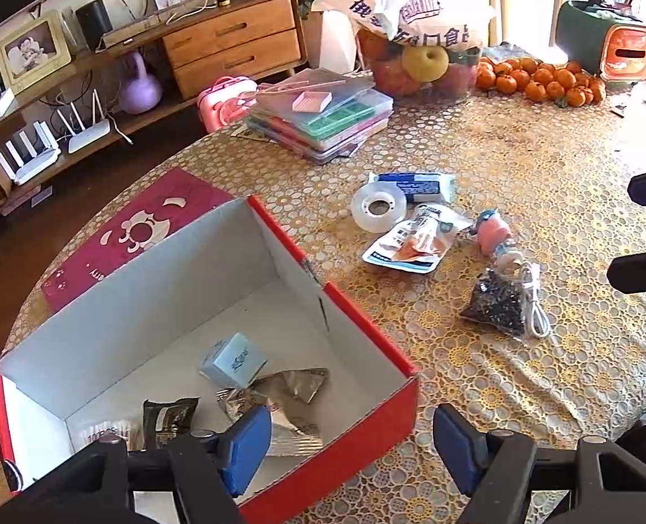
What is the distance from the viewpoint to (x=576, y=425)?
276 millimetres

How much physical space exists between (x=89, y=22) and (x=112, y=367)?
1632mm

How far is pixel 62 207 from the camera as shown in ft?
5.057

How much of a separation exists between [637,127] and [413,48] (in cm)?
39.9

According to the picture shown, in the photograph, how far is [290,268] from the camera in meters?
0.334

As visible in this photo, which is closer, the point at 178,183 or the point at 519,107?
the point at 178,183

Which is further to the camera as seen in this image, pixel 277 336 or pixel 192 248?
pixel 277 336

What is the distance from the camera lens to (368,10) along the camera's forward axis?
494mm

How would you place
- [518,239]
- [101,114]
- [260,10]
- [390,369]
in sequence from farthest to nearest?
[101,114] → [260,10] → [518,239] → [390,369]

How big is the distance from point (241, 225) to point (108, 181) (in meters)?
1.491

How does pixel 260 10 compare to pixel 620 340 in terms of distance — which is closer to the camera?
pixel 620 340

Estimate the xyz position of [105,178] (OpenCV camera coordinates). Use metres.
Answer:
(-0.907, -0.367, 1.583)

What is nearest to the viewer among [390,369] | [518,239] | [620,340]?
[390,369]

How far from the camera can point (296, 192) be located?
1.683ft

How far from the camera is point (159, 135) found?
1.696 meters

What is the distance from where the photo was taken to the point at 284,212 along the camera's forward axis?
0.491 metres

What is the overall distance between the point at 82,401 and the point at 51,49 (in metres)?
1.721

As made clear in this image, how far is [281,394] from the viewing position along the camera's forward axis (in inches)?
11.56

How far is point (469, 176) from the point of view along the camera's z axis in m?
0.488

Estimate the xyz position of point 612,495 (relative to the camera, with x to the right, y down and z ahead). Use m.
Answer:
(0.053, 0.042, 0.055)

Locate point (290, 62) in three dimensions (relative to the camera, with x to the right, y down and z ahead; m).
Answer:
(-0.144, -0.823, 1.602)

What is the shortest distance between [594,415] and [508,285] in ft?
0.453

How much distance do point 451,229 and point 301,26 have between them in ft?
4.742
